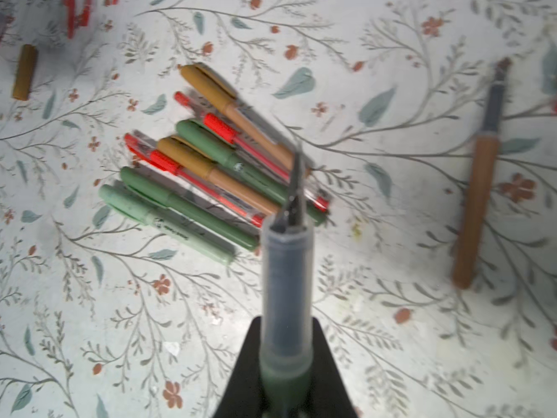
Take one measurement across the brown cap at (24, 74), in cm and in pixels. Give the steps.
Physical size ≈ 6.0 cm
Edge pixels: (19, 100), (31, 44)
Apparent size = √((31 - 19)² + (100 - 44)²) = 57 px
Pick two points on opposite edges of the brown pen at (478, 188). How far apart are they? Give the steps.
Physical size ≈ 12.7 cm
Edge pixels: (460, 288), (503, 60)
Apparent size = √((503 - 460)² + (288 - 60)²) = 232 px
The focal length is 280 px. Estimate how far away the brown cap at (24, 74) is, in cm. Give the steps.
Depth = focal length · physical size / apparent size = 280 · 6.0 / 57 = 29.5 cm
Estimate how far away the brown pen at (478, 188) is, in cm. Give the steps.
Depth = focal length · physical size / apparent size = 280 · 12.7 / 232 = 15.3 cm
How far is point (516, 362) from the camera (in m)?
0.148
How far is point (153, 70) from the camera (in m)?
0.258
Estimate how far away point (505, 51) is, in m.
0.168
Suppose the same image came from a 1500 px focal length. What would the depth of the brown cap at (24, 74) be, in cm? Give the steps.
Depth = focal length · physical size / apparent size = 1500 · 6.0 / 57 = 157.9 cm
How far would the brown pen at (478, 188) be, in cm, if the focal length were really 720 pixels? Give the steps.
Depth = focal length · physical size / apparent size = 720 · 12.7 / 232 = 39.4 cm
